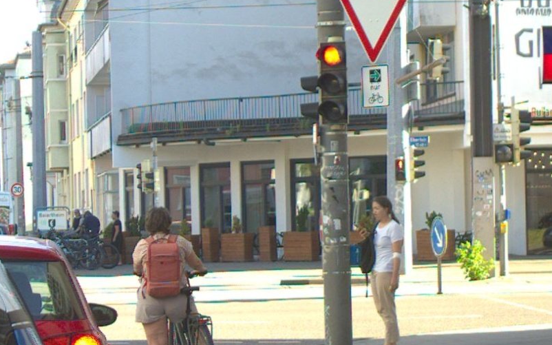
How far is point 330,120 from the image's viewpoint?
66179 mm

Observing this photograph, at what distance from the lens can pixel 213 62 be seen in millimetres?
74143

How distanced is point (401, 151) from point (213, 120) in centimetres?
780

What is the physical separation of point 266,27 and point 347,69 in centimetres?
288

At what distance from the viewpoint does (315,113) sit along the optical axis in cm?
7464

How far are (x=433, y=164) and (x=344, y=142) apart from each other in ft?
36.9

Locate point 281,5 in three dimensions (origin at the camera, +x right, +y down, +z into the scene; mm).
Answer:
(172, -5217, 74472)

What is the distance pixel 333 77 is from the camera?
245 ft

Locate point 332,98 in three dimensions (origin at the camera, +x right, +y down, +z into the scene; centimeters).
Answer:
(179, -229, 7464)

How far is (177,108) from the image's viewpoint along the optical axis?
7396 centimetres

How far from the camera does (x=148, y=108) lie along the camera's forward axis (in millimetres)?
74037

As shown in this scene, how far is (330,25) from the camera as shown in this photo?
2942 inches

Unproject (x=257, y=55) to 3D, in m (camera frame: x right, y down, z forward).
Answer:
(-0.61, -3.66, 74.36)

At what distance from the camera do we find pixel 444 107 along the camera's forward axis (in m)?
72.6

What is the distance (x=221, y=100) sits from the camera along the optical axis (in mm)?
74144

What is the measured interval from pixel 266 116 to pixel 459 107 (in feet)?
24.6
